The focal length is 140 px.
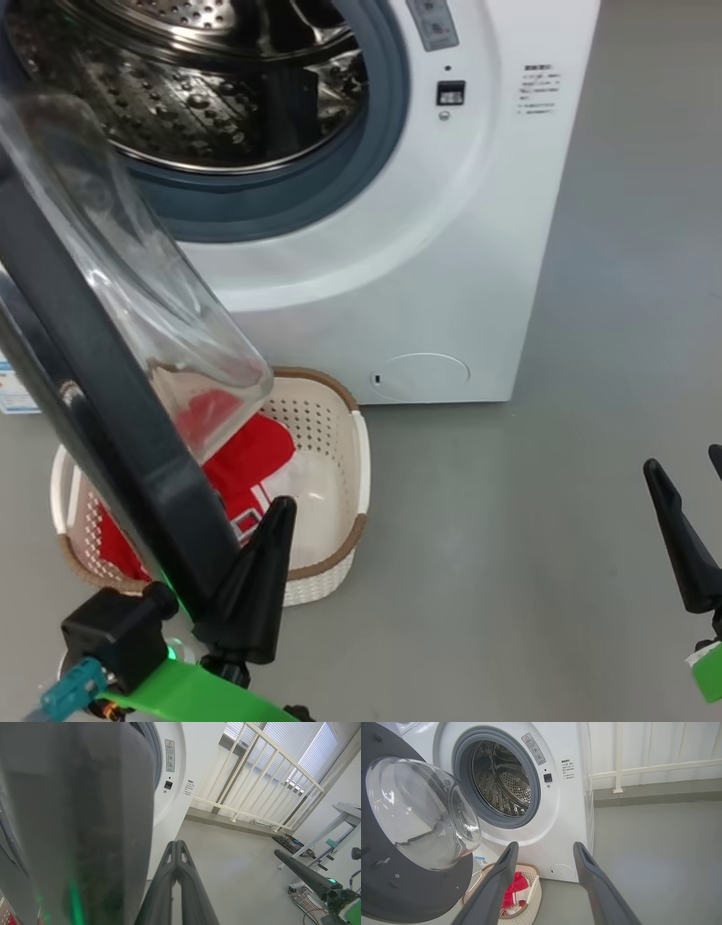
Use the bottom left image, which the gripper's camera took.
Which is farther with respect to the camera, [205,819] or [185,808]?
[205,819]

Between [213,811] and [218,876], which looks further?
[213,811]

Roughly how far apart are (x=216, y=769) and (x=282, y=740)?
715 millimetres

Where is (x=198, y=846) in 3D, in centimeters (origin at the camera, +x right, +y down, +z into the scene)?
(14.7, 20.9, 108.1)

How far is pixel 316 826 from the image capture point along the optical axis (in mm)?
1928

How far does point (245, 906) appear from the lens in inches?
29.57

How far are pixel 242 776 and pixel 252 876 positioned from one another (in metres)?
0.92

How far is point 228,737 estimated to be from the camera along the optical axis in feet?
4.01

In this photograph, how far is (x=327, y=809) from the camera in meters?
1.84

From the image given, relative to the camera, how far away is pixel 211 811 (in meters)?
1.69

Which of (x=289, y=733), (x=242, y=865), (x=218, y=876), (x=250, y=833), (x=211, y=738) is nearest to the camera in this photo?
(x=211, y=738)

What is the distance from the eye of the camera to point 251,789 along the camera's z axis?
4.846 ft

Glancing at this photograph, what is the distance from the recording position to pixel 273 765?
1.39m

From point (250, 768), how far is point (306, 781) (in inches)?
37.84

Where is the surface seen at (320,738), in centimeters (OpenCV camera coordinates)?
(155.1, -88.8, 145.8)

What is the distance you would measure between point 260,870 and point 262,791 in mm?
884

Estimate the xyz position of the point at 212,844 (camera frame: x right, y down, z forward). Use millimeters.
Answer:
(278, 212, 1194)

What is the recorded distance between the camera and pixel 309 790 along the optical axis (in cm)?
181.2

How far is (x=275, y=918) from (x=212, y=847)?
0.57 m

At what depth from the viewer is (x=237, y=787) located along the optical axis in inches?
57.60

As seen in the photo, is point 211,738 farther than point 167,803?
No

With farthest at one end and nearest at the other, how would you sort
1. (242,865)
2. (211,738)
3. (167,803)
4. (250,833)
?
(250,833) → (242,865) → (167,803) → (211,738)

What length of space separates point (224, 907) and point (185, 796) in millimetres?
604
